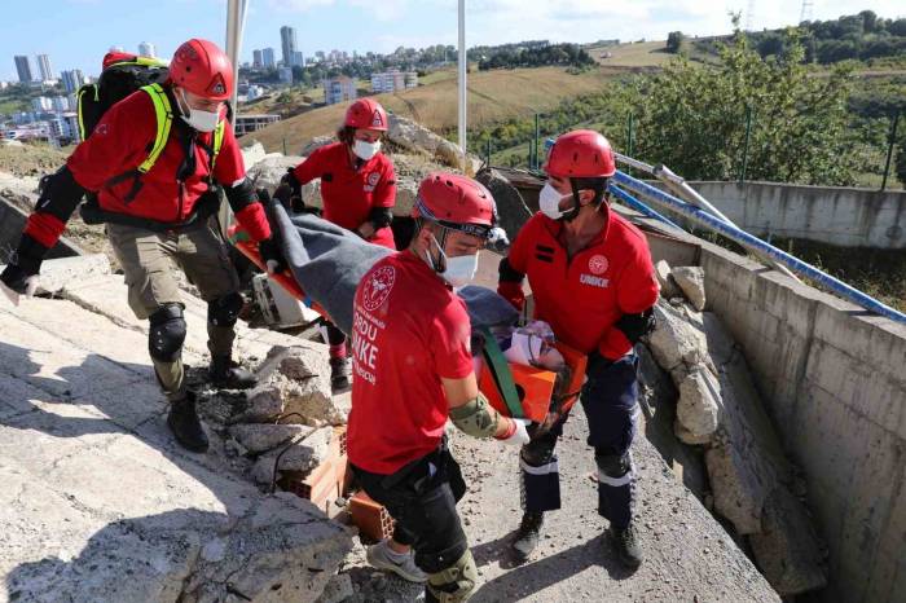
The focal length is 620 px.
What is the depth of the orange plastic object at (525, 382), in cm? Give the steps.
Edge pixels: (477, 375), (552, 392)
Actual size ≈ 30.7 cm
Size in pixels = √((552 - 477)² + (392 - 375)²) = 77 px
Depth = focal length · actual size / size in pixels = 620 · 30.7 / 77 = 247.2 cm
